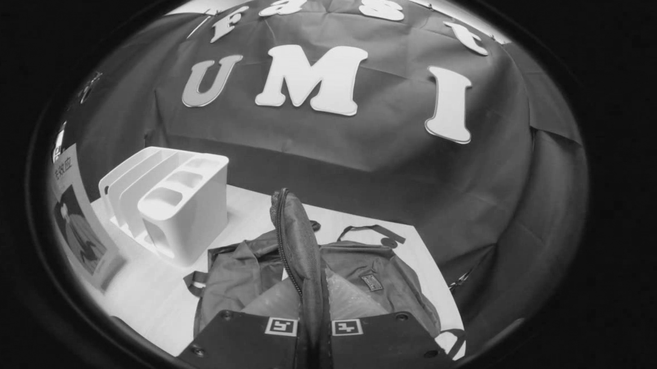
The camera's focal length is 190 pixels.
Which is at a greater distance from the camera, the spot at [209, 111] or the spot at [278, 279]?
The spot at [209, 111].
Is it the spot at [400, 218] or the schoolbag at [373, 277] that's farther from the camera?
The spot at [400, 218].
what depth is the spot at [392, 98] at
About 47.6 cm.
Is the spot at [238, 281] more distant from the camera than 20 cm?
Yep.
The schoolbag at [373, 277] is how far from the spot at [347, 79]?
About 62.5 cm.
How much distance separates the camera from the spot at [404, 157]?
About 52.1 cm.
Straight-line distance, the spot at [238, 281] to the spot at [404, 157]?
About 56.2 cm.
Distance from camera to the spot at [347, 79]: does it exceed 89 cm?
Nope.
